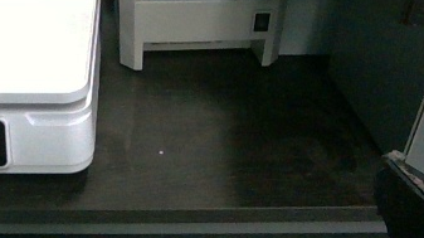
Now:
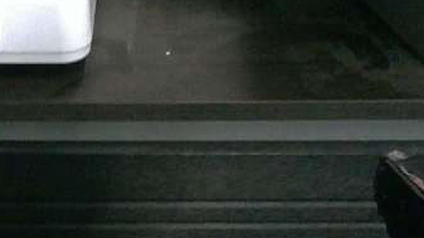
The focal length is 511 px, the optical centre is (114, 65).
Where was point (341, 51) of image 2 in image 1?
[315, 148]
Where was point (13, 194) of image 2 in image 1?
out of view
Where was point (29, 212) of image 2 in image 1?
out of view
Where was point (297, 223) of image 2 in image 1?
out of view
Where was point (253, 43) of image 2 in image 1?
[237, 138]
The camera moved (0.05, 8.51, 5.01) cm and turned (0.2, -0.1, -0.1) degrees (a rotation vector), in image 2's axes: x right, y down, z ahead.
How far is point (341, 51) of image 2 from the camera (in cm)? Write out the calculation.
Match in image 1: (315, 148)
Lens distortion: small
Without the rotation = (315, 148) rotated by (-0.2, 0.1, 0.1) degrees = (316, 150)
Shift in y = 150 - 51 = 99 px
Pixels from centre = 150 - 65 = 85 px
Depth = (focal length * move down - pixels from centre * move ahead) / shift = (511 * 8.51 - 85 * 5.01) / 99 = (4348.61 - 425.85) / 99 = 3922.76 / 99 = 39.6 cm
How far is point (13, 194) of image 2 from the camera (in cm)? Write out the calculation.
Match in image 1: out of view, so can't triangulate
Depth ≈ 36.5 cm
